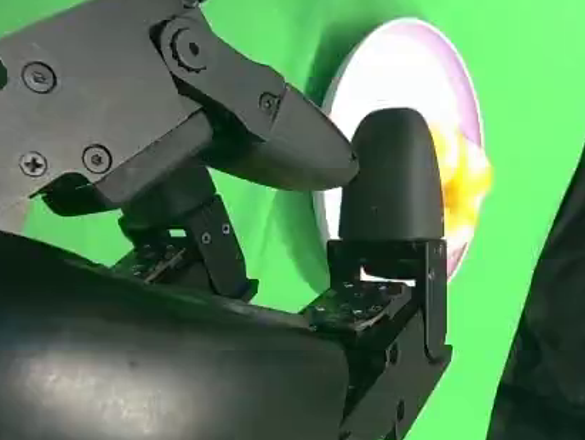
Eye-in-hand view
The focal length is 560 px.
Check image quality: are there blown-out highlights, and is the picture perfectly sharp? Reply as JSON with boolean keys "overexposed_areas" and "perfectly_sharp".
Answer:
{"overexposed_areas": true, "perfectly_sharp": false}
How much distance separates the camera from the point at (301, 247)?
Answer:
320 mm.
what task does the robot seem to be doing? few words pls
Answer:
Possibly reaching toward a plate
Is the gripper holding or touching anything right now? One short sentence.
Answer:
It doesn't appear to be holding anything, though the fingers partly block the view so contact can't be ruled out.
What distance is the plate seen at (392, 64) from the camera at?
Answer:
356 mm.
